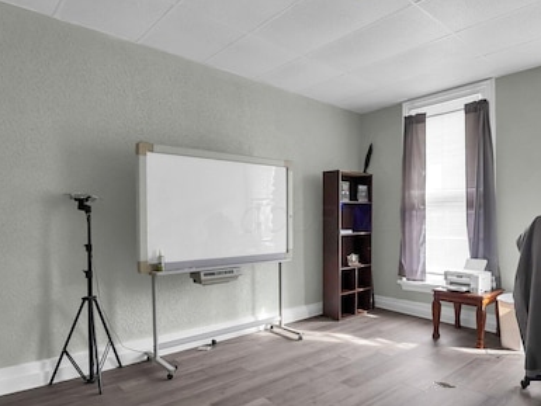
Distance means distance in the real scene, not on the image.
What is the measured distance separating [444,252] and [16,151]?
13.5 ft

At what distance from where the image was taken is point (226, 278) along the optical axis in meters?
3.47

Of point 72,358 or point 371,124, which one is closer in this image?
point 72,358

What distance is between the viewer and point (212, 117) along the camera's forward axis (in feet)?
12.7

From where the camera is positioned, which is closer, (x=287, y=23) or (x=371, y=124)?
(x=287, y=23)

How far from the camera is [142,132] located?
11.4 ft

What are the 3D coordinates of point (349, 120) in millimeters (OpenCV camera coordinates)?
(1112, -1129, 5036)

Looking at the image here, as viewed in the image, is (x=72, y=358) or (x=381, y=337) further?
(x=381, y=337)

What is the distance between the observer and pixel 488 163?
11.9ft

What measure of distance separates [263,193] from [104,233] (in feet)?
4.67

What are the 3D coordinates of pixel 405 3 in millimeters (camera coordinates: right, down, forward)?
(946, -1374, 2509)

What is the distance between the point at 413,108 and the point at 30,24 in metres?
3.78

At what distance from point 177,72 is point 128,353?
2.50 meters

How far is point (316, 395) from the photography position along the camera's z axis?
2464 millimetres

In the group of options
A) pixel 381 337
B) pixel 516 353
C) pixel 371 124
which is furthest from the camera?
pixel 371 124

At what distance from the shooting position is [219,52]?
3503 millimetres

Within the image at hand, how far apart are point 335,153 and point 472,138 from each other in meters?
1.71

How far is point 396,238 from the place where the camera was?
15.2 feet

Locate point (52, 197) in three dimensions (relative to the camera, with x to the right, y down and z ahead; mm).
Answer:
(-1578, -31, 3081)

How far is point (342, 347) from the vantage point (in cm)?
335

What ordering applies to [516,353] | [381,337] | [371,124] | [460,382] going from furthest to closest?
[371,124]
[381,337]
[516,353]
[460,382]

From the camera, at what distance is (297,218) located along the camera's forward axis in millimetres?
4463

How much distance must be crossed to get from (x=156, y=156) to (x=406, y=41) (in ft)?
7.43
